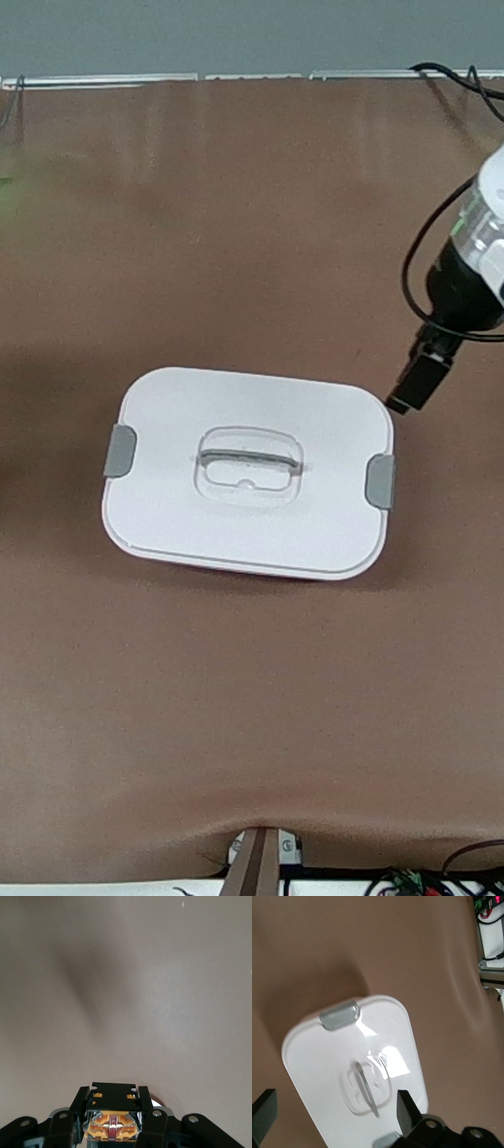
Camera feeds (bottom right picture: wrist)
The horizontal offset in the image from the tool tip to the box @ x=317, y=1054 is five centimetres to the left.
For the fingertips to be even with the box @ x=317, y=1054, the arm must advance eighteen centimetres.
